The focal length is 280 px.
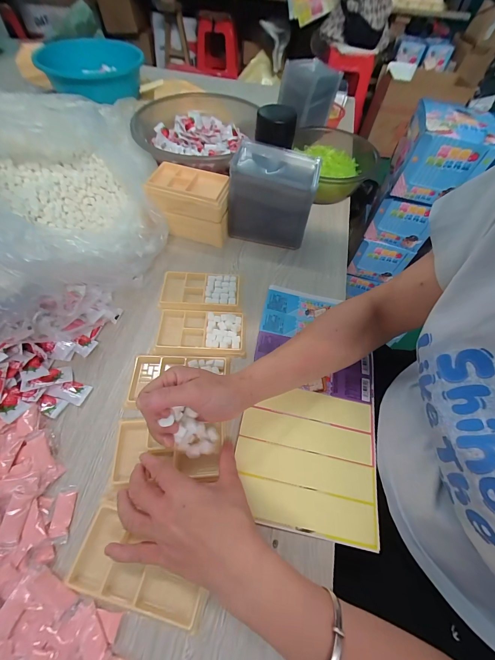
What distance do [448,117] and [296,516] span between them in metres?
0.776

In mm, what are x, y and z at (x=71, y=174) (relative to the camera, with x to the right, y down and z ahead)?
(-363, -320, 578)

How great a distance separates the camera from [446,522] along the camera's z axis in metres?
0.276

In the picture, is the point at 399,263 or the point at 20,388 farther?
the point at 399,263

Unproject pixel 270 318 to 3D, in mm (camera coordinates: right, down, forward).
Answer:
(37, -19, 451)

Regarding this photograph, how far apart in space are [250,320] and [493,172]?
0.314 metres

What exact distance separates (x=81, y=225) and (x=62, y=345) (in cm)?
26.8

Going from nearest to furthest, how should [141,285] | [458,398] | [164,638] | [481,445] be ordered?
[481,445] < [458,398] < [164,638] < [141,285]

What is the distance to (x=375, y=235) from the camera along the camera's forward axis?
755 mm

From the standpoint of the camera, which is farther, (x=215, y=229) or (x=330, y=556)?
(x=215, y=229)

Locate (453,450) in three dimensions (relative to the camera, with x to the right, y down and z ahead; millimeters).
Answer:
(168, 98, 228)

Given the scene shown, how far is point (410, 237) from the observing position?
0.731m

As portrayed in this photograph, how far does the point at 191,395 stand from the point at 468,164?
70.7 cm

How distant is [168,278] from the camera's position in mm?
488

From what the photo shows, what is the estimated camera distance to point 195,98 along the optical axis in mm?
691

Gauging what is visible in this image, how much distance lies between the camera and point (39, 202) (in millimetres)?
529

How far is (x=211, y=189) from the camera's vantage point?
0.510 metres

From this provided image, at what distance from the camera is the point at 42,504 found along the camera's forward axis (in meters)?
0.302

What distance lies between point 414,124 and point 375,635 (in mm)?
831

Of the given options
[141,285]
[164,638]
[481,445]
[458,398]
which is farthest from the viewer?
[141,285]

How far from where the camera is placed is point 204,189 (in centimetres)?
51.5

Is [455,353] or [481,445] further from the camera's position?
[455,353]

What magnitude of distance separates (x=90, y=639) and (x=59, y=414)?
22.3cm
